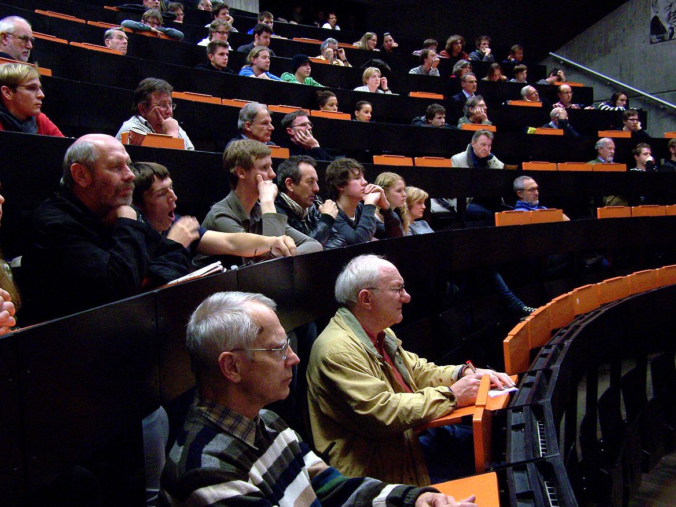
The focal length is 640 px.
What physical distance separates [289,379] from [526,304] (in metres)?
2.73

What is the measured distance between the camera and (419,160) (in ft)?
12.8

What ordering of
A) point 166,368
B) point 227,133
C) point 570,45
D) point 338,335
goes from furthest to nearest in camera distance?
point 570,45
point 227,133
point 338,335
point 166,368

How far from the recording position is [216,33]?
15.3 feet

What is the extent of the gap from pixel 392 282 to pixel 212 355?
0.69 meters

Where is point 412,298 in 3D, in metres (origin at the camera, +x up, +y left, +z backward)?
(-0.20, -0.33, -2.86)

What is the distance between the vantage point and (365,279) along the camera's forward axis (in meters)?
1.58

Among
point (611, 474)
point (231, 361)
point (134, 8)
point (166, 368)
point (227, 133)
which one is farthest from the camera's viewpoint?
point (134, 8)

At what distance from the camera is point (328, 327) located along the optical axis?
1.54 m

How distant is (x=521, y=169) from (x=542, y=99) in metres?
2.64

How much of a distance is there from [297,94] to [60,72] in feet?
4.91

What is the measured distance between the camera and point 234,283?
146cm

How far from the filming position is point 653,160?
548 cm

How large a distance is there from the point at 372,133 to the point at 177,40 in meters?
1.77

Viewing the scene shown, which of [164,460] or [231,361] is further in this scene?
[164,460]

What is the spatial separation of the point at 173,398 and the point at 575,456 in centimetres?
124

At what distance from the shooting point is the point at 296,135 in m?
3.00

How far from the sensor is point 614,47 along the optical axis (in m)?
8.29

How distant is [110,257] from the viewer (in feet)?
4.16

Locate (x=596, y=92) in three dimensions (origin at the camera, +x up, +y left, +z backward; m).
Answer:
(2.05, -3.29, -8.17)

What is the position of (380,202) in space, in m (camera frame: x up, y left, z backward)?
(0.21, -0.17, -2.59)

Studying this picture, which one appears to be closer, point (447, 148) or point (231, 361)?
point (231, 361)
